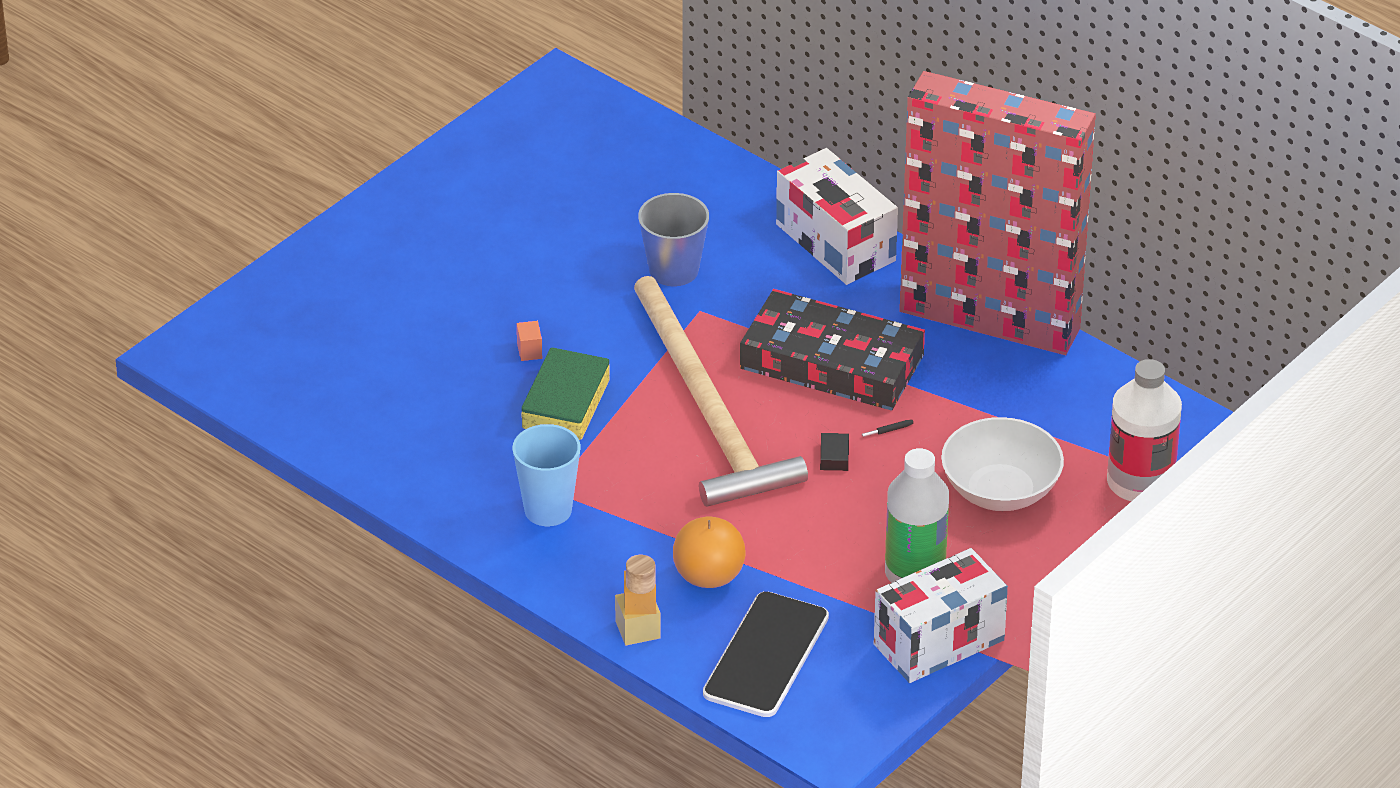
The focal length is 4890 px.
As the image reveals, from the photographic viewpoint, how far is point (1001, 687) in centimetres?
579.4

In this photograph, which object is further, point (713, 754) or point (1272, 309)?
point (713, 754)

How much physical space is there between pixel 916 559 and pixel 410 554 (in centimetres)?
52.2

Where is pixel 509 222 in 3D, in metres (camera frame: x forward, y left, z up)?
(5.348, 0.208, 0.187)

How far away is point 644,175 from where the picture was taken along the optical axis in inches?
212.93

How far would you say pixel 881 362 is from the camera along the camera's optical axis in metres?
5.12

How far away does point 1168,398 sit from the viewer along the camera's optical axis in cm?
495.4

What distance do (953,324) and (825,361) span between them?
0.17m

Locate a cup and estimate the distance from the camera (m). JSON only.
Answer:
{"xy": [673, 237], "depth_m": 5.211}

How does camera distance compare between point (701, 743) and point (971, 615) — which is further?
point (701, 743)

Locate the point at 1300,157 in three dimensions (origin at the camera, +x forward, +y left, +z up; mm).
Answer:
(5204, -639, 252)

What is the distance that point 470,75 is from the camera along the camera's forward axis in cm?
665.5

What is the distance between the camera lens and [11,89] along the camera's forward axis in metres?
6.63

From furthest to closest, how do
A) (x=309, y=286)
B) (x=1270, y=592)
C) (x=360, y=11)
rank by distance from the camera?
(x=360, y=11), (x=309, y=286), (x=1270, y=592)

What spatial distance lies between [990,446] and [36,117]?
6.519 ft

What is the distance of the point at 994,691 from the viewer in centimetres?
578.9

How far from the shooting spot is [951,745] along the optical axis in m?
5.72

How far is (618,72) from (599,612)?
1878 mm
